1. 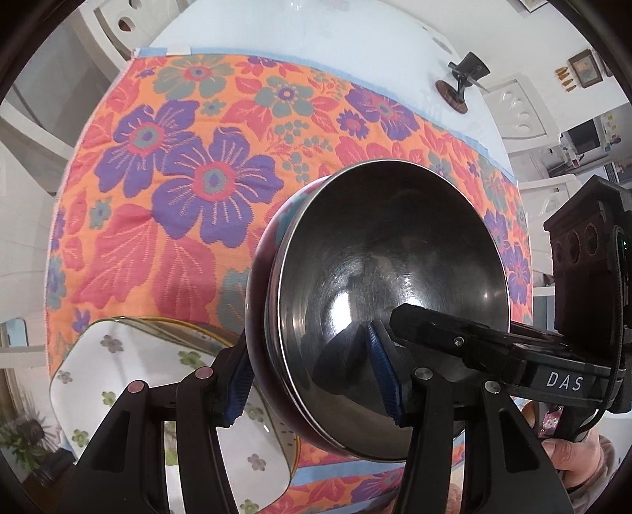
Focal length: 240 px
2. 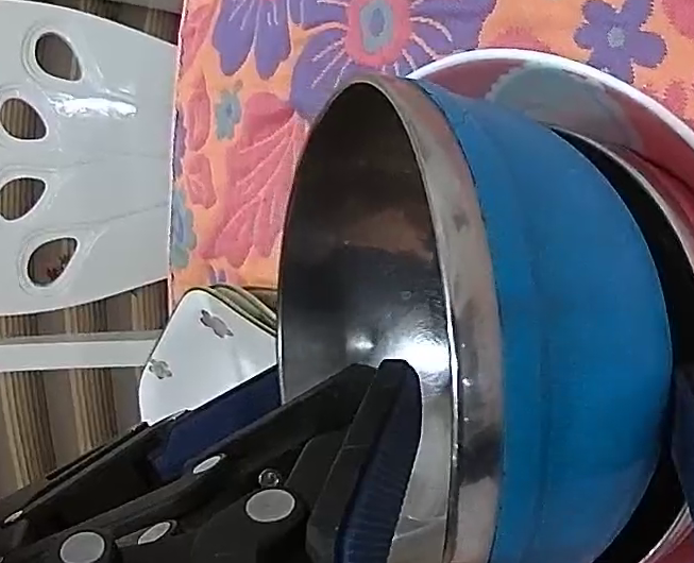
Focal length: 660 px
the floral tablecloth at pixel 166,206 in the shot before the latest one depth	17 cm
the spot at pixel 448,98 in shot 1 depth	35 cm
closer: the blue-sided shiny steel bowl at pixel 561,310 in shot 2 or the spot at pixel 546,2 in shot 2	The blue-sided shiny steel bowl at pixel 561,310 in shot 2
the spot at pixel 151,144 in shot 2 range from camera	56 cm
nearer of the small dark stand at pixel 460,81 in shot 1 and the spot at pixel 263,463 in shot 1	The spot at pixel 263,463 in shot 1
